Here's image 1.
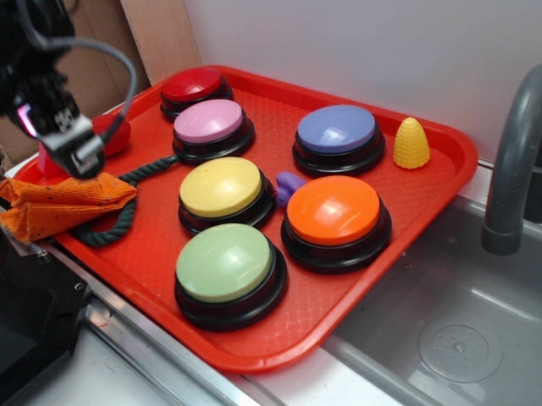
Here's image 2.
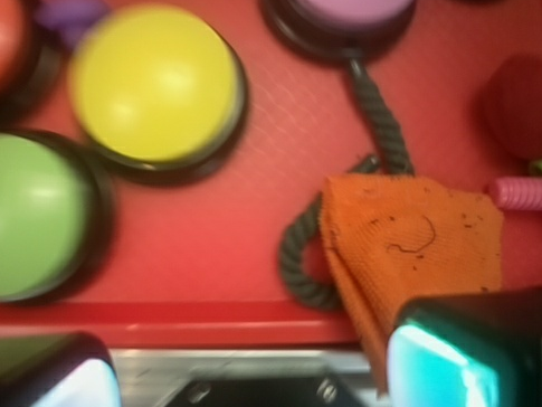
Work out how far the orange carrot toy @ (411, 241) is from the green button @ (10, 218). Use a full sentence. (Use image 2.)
Going straight from the orange carrot toy @ (411, 241) to the green button @ (10, 218) covers 7.0 inches.
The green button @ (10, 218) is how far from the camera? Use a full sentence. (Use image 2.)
The distance from the camera to the green button @ (10, 218) is 5.8 inches.
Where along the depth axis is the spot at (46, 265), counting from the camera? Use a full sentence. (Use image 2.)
By my estimate, the spot at (46, 265) is 6.0 inches from the camera.
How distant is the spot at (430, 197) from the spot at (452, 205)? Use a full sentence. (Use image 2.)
The direct distance between the spot at (452, 205) and the spot at (430, 197) works out to 0.5 inches.
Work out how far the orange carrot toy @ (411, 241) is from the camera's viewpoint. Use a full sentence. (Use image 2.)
By my estimate, the orange carrot toy @ (411, 241) is 6.7 inches from the camera.
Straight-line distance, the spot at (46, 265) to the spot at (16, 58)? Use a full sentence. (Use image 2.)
The distance of the spot at (46, 265) from the spot at (16, 58) is about 3.8 inches.
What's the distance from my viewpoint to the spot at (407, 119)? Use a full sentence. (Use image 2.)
Seen from the camera, the spot at (407, 119) lies at a depth of 8.1 inches.
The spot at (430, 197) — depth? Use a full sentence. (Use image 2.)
The distance between the camera and the spot at (430, 197) comes out to 7.0 inches.
